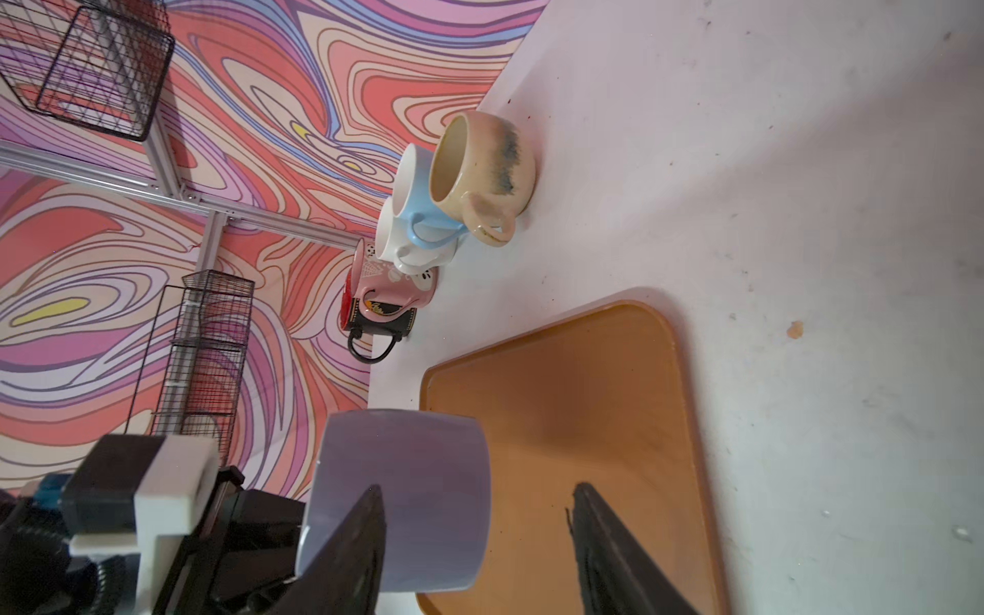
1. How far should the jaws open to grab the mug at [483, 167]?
0.114 meters
